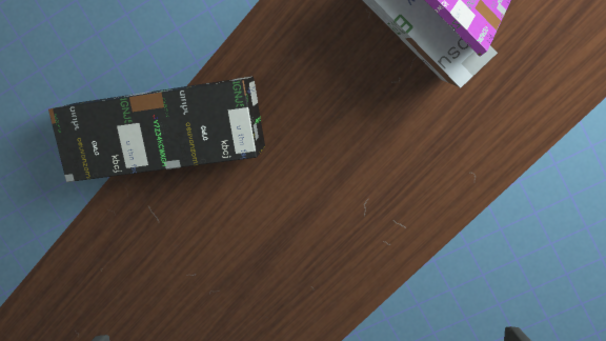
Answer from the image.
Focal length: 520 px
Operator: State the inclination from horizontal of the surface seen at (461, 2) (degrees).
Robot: 57
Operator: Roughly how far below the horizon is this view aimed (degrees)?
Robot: 75
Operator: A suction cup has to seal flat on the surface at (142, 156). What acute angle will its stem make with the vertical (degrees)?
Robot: 0
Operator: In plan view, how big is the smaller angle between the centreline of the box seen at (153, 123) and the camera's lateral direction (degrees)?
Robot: 9
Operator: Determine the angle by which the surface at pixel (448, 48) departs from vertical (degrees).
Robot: 90
